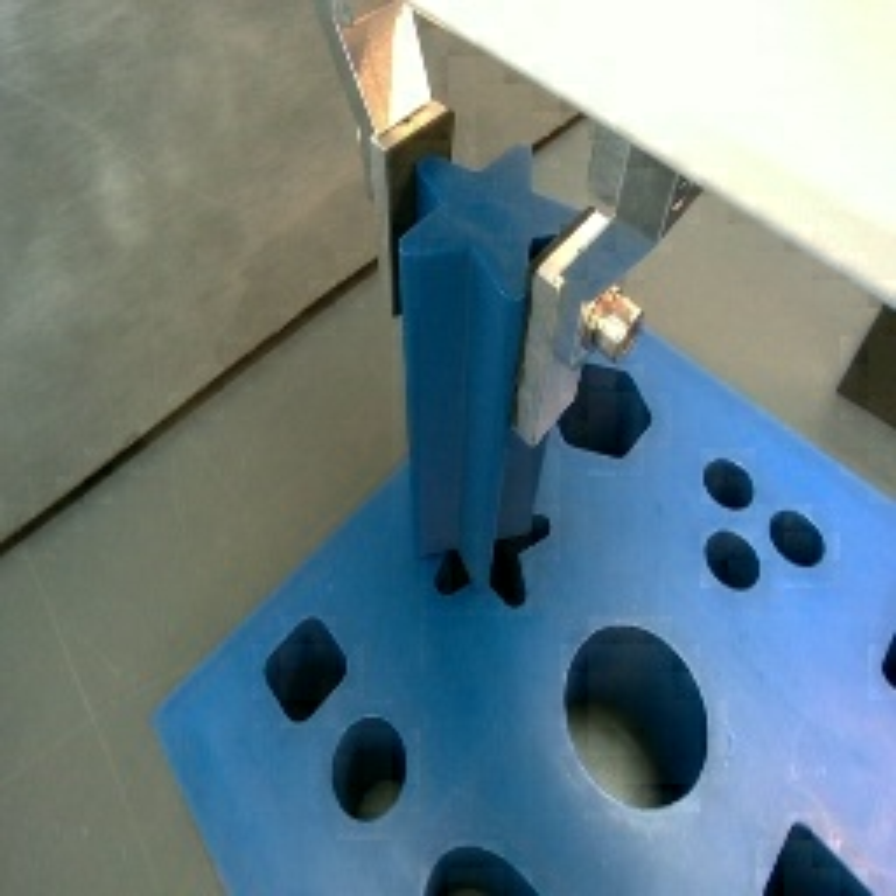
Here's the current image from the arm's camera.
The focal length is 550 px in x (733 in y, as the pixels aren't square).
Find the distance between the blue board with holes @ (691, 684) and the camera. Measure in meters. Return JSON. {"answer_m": 0.174}
